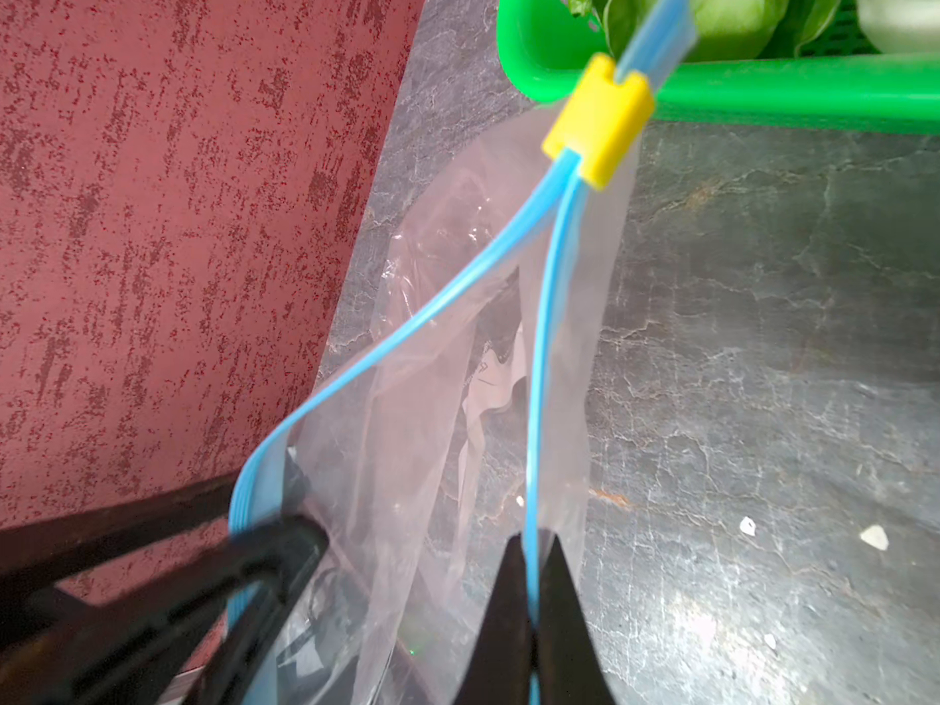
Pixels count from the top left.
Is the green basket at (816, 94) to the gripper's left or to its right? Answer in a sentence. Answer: In this image, the green basket at (816, 94) sits on the gripper's right.
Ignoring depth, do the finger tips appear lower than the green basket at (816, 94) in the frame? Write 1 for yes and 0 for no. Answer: 1.
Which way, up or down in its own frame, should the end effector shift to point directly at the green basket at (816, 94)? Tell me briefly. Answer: The gripper should go up.
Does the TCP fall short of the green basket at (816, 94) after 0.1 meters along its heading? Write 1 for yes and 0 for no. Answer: 0
